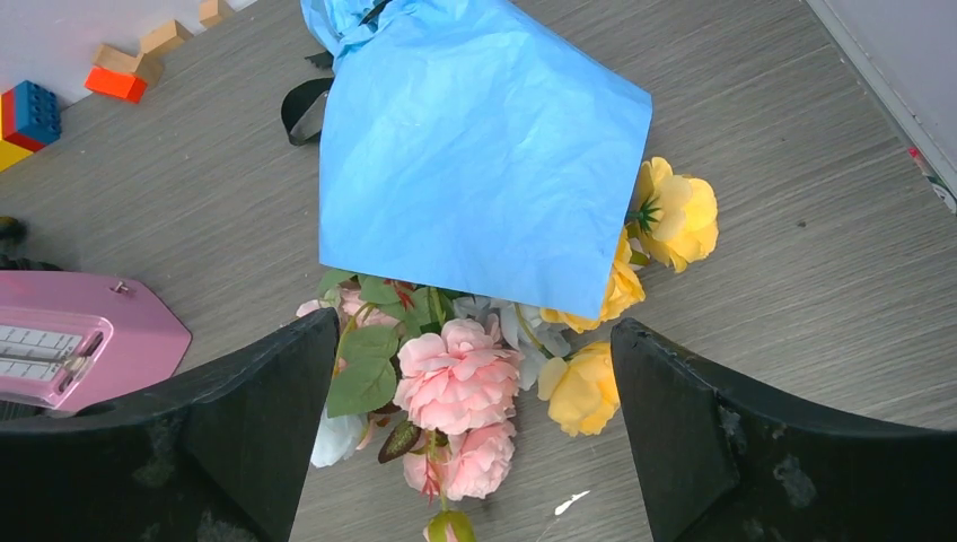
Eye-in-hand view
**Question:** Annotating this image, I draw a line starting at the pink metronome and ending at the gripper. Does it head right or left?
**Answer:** Right.

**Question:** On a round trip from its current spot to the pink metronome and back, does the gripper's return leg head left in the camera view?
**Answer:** No.

